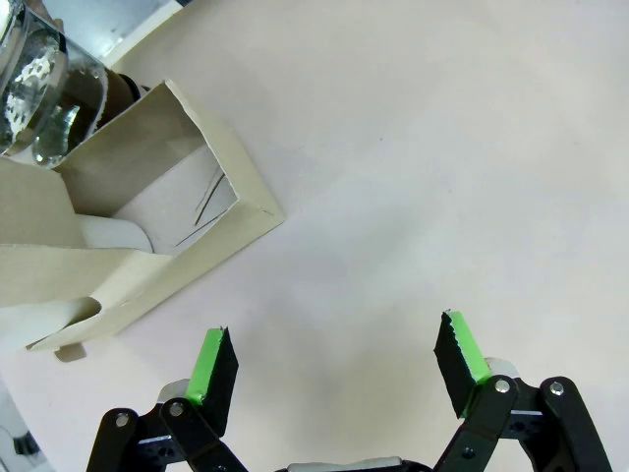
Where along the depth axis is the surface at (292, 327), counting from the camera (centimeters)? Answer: roughly 24.1 cm
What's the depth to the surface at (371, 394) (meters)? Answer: roughly 0.230 m
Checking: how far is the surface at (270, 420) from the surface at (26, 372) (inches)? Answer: roughly 11.5 in
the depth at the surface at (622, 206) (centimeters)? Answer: roughly 20.7 cm
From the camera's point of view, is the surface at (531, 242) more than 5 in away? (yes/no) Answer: yes
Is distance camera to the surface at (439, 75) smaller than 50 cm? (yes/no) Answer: yes
